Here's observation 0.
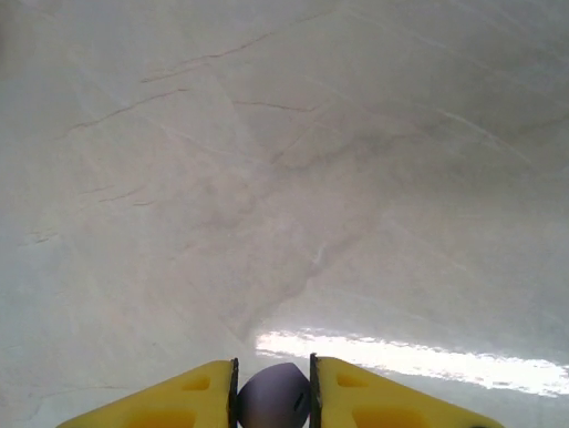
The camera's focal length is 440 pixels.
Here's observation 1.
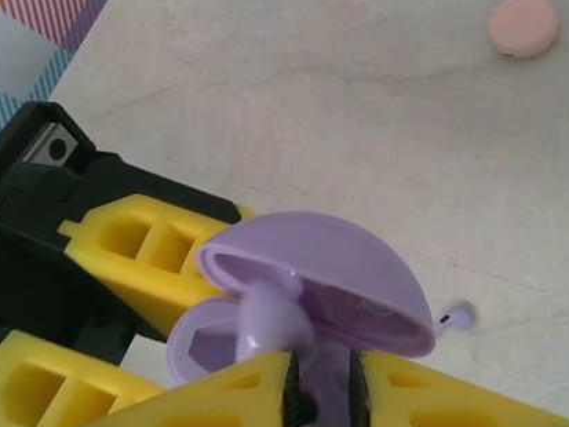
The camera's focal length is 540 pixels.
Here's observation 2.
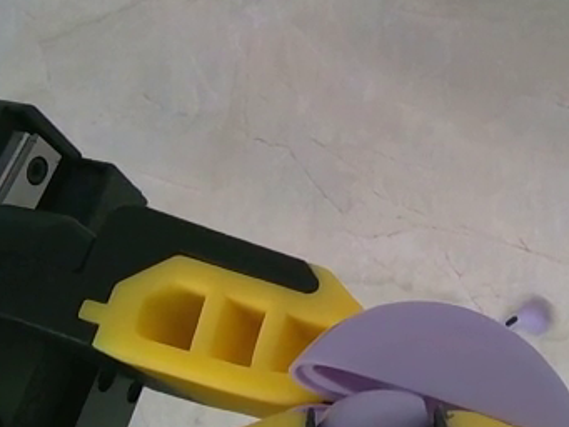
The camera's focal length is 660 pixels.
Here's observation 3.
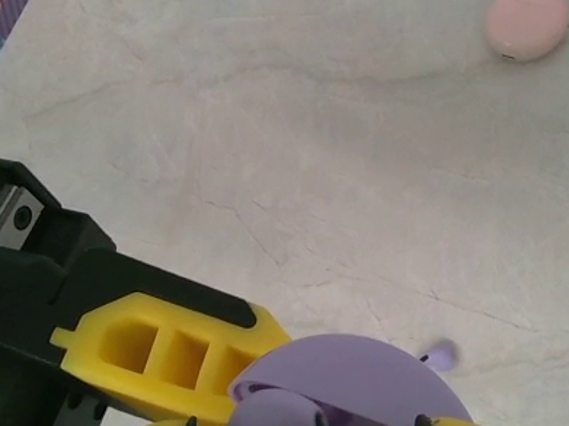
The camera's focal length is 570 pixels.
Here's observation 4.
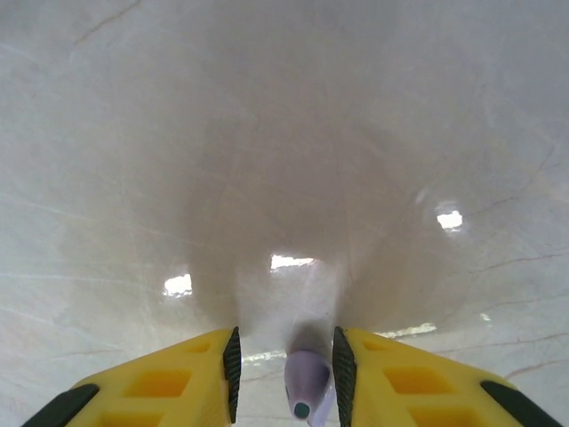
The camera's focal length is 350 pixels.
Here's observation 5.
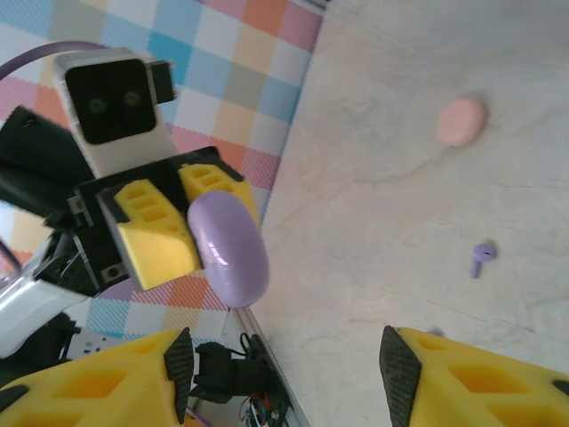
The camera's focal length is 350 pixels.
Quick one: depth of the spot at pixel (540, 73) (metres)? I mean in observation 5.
0.30 m
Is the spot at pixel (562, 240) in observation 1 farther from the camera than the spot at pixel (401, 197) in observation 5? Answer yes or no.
no
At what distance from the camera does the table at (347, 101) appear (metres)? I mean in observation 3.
0.42 m
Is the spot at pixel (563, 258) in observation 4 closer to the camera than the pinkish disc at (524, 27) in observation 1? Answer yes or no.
yes
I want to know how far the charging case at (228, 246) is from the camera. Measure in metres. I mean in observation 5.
0.13 m
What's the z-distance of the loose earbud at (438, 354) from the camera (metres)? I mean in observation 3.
0.34 m
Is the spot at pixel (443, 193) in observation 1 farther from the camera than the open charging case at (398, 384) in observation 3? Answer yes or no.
yes
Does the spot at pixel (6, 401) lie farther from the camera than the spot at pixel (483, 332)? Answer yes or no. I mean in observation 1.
no
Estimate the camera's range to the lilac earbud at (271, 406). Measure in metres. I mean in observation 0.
0.08 m
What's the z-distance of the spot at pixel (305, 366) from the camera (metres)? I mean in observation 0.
0.16 m
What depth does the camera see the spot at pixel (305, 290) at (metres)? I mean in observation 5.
0.59 m
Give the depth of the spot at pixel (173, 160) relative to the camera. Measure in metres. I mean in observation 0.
0.16 m
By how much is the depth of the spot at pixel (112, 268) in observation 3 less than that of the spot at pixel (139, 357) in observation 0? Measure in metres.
0.07 m
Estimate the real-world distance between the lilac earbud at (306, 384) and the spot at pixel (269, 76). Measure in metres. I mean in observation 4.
0.07 m
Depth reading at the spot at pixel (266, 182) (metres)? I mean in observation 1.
0.48 m
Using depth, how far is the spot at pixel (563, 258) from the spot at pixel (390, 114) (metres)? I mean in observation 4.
0.05 m
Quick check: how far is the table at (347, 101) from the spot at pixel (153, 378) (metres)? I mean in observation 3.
0.33 m
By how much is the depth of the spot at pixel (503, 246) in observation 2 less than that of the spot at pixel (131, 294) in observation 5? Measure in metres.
0.49 m
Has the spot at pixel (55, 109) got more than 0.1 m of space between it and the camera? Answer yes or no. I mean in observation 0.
yes
